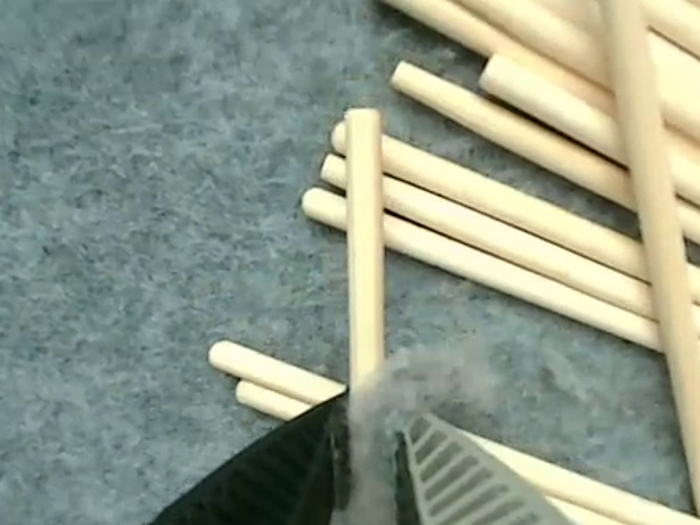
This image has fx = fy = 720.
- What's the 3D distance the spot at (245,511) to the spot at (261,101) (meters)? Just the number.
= 0.067
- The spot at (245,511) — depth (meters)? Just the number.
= 0.100
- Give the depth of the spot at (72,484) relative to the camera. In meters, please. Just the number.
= 0.157
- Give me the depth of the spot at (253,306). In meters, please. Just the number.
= 0.138
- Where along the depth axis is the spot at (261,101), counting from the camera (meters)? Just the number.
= 0.125
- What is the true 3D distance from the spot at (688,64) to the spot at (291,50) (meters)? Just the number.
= 0.063
